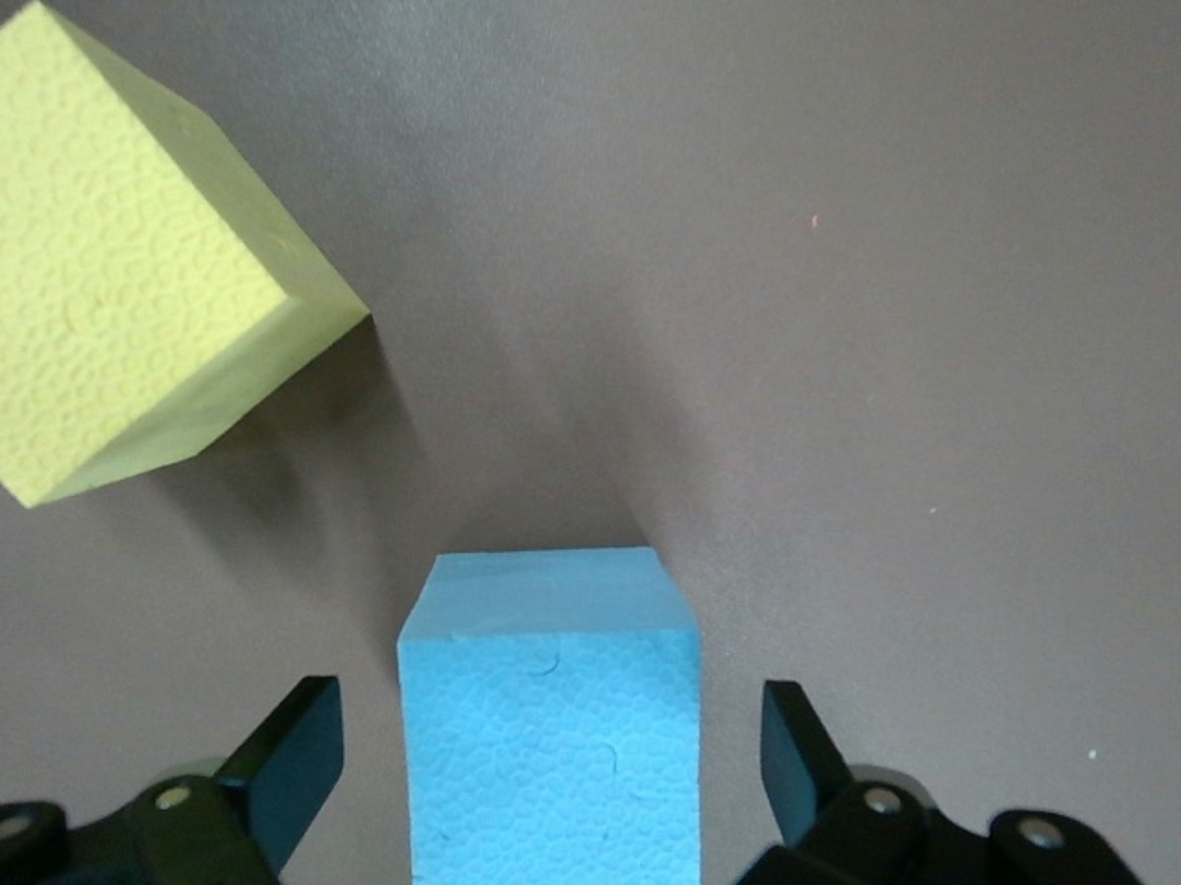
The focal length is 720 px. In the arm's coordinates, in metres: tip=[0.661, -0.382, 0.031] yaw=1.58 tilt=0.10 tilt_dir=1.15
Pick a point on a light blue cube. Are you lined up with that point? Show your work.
Light blue cube: at (550, 729)
Going straight down, the gripper lands at: (551, 720)
Offset right in the image ~ 0.000 m
Offset up in the image ~ 0.011 m
Image right, in the arm's axes = (cos(yaw), sin(yaw)) = (cos(1.58), sin(1.58)) = (-0.009, 1.000)
Image up, in the arm's axes = (-sin(yaw), cos(yaw)) = (-1.000, -0.009)
Move = offset right * image right + offset up * image up = 0.000 * (-0.009, 1.000) + 0.011 * (-1.000, -0.009) = (-0.011, 0.000) m
Goal = tip + move = (0.661, -0.382) + (-0.011, 0.000) = (0.650, -0.382) m
Distance to move = sqrt((-0.011)**2 + 0.000**2) = 0.011 m
Lined up (within 0.02 m)? 0.011 < 0.02, so yes
